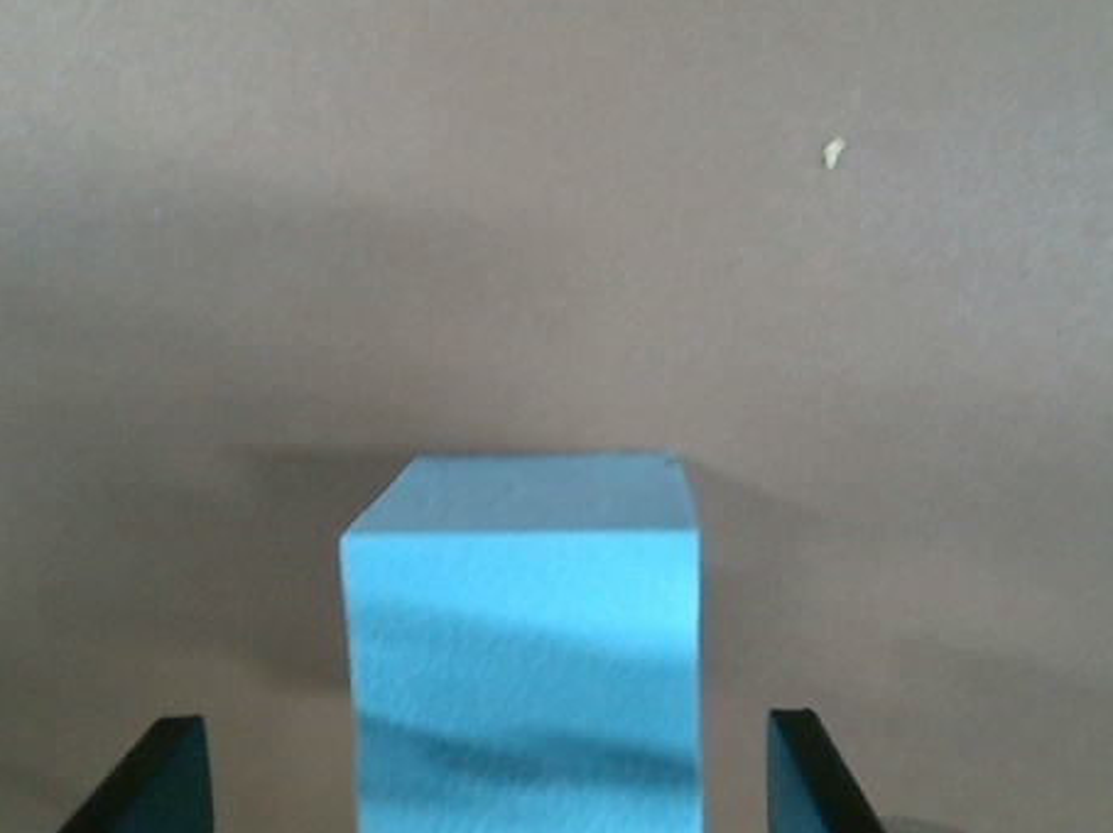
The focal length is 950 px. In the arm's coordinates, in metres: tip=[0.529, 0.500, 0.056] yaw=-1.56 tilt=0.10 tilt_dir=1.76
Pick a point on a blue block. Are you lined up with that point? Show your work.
Blue block: pixel (523, 591)
Spot straight below the gripper: (490, 733)
Gap right in the image ≈ 0.007 m
Gap up in the image ≈ 0.028 m
Image right, in the arm's axes = (cos(yaw), sin(yaw)) = (cos(-1.56), sin(-1.56)) = (0.011, -1.000)
Image up, in the arm's axes = (-sin(yaw), cos(yaw)) = (1.000, 0.011)
Move = gap right × image right + gap up × image up = 0.007 × (0.011, -1.000) + 0.028 × (1.000, 0.011) = (0.028, -0.007) m
Goal = tip + move = (0.529, 0.500) + (0.028, -0.007) = (0.557, 0.493) m
Length of the move = √(0.028² + (-0.007)²) = 0.029 m
Lined up (within 0.02 m)? 0.029 ≥ 0.02, so no
